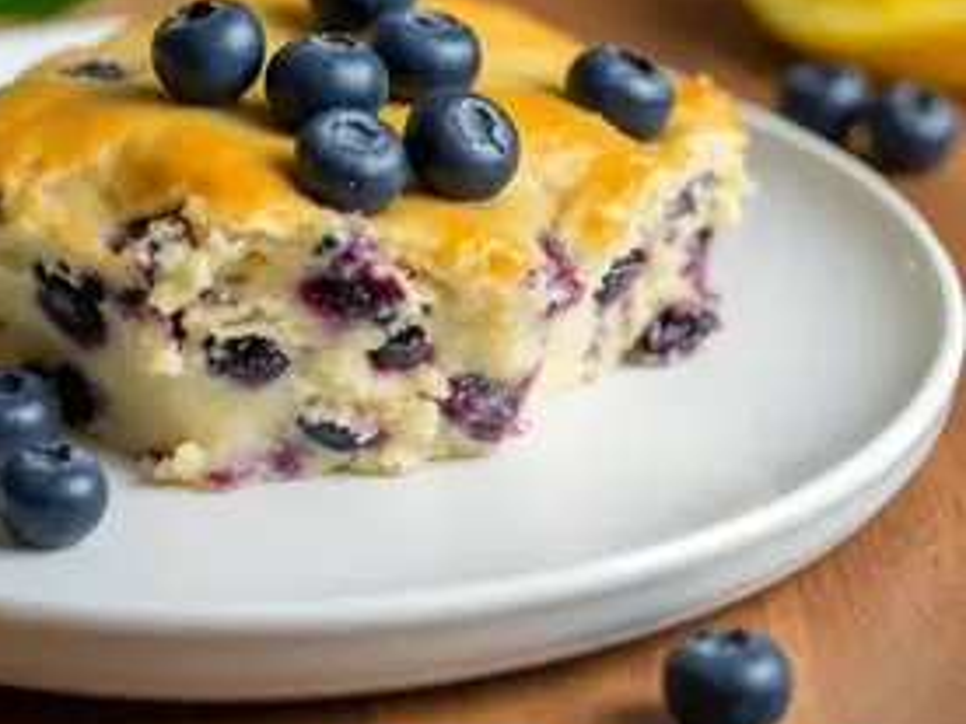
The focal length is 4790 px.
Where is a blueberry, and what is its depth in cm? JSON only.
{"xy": [726, 687], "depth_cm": 49.6}
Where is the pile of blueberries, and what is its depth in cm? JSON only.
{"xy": [383, 71], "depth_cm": 55.4}
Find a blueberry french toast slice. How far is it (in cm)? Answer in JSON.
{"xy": [334, 274], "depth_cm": 53.7}
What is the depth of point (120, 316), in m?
0.54
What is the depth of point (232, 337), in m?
0.54
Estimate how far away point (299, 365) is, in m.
0.54
